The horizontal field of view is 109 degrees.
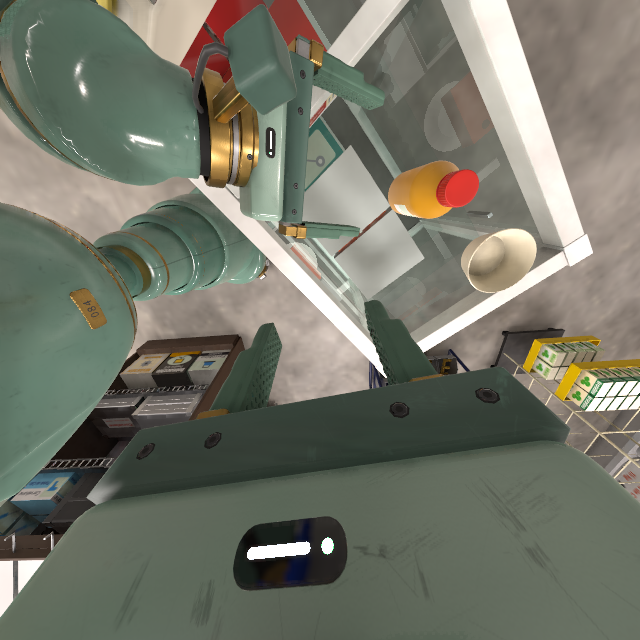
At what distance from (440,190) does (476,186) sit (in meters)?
0.033

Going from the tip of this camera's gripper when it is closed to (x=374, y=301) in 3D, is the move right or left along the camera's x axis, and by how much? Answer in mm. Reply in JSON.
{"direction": "right", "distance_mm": 33}

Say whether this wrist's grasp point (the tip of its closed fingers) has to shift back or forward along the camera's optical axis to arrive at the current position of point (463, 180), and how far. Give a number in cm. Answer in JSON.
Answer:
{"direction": "forward", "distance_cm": 7.3}

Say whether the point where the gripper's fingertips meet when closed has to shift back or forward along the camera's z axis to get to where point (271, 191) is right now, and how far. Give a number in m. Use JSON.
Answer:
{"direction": "forward", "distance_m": 0.036}

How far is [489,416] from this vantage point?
49 mm

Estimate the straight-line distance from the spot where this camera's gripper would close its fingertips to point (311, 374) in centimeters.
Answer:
166.5

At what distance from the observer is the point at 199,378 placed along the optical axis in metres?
1.366

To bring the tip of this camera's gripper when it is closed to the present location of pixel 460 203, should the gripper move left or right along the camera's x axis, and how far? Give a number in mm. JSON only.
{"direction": "right", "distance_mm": 147}

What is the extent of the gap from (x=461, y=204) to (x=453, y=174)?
3.1cm

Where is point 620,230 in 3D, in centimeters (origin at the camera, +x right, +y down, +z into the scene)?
(167.7, -49.9, 125.3)

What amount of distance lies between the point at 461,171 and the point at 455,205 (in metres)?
0.030

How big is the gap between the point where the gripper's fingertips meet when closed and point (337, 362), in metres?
1.589

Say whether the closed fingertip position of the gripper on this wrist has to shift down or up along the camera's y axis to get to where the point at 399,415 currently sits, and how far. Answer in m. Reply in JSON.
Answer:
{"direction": "down", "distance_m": 0.020}

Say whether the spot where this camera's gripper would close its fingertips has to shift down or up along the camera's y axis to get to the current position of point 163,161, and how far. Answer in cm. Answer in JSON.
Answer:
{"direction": "up", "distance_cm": 10.9}

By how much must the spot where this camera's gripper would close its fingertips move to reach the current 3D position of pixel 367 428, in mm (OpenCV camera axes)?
(11, 23, -99)

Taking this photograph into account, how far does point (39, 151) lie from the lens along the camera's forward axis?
110.4 centimetres

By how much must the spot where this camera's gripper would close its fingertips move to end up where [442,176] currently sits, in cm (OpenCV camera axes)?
(13.6, -16.4, 9.8)

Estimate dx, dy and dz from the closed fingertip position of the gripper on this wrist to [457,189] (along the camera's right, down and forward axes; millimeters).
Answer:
(140, -137, 77)

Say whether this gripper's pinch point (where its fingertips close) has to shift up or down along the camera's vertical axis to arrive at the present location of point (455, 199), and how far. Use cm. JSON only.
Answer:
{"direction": "up", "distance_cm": 12.9}

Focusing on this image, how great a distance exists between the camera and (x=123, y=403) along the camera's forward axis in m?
1.141
